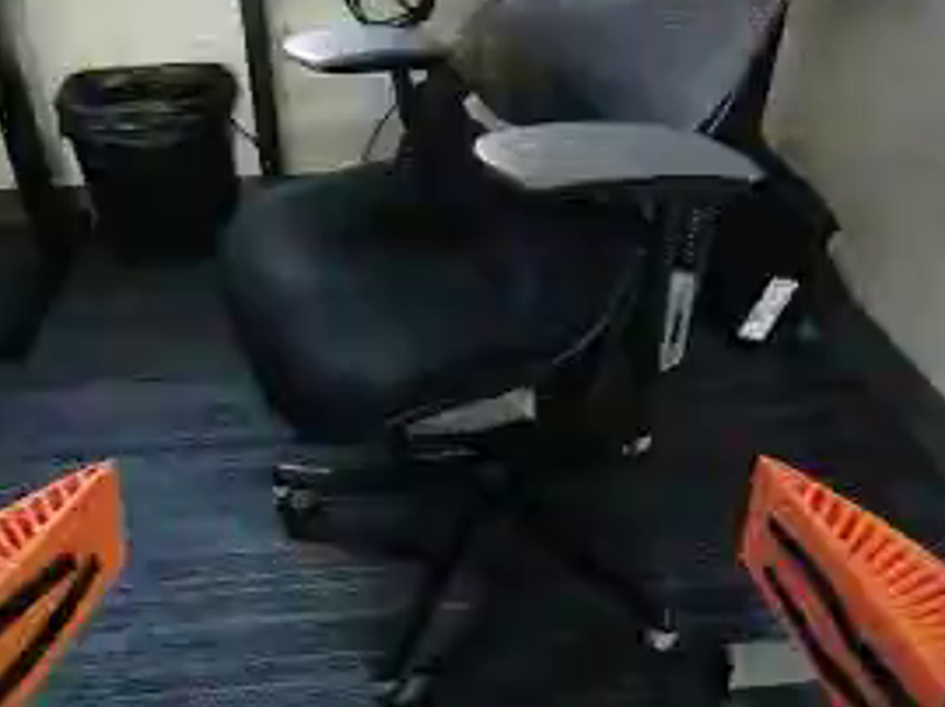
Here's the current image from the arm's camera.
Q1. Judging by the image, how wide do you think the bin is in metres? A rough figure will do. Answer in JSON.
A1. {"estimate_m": 0.3}

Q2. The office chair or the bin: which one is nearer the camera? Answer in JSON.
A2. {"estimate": "office chair"}

